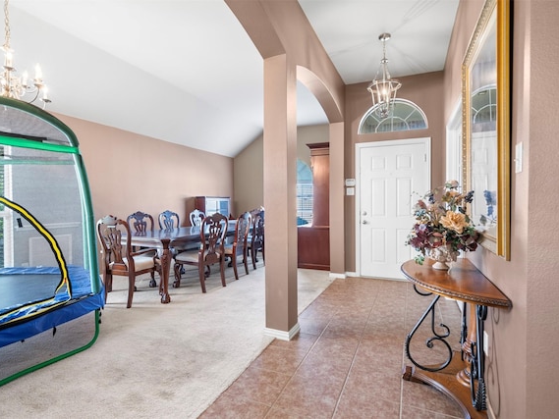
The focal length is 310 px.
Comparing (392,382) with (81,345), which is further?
(81,345)

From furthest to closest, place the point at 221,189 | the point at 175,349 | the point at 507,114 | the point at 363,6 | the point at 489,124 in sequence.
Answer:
the point at 221,189 → the point at 363,6 → the point at 175,349 → the point at 489,124 → the point at 507,114

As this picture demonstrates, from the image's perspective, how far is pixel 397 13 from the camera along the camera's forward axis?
2956mm

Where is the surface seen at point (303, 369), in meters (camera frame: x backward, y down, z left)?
(-2.12, 1.11, -0.16)

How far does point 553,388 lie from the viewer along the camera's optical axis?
1.12 m

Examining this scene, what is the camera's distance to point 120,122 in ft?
16.3

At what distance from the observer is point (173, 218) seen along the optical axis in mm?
6165

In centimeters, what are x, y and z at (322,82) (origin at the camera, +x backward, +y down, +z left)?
(-354, -146, -49)

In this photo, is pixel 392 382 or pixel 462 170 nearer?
pixel 392 382

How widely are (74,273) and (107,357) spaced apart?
41.5 inches

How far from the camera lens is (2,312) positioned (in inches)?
74.9

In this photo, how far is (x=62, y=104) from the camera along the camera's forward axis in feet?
13.3

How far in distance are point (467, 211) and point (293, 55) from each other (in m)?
1.90

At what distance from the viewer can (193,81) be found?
4891 mm

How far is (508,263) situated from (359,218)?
3.33 metres

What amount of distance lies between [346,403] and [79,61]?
4.52m

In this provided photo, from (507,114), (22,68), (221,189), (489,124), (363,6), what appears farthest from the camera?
(221,189)

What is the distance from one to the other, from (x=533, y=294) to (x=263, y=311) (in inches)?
98.7

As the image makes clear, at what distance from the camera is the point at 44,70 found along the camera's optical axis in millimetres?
3543

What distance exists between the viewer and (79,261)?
11.2 ft

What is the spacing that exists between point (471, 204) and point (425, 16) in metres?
2.05

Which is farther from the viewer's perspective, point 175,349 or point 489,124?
point 175,349

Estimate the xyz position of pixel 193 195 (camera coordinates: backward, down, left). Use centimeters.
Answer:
(-681, -31, 195)
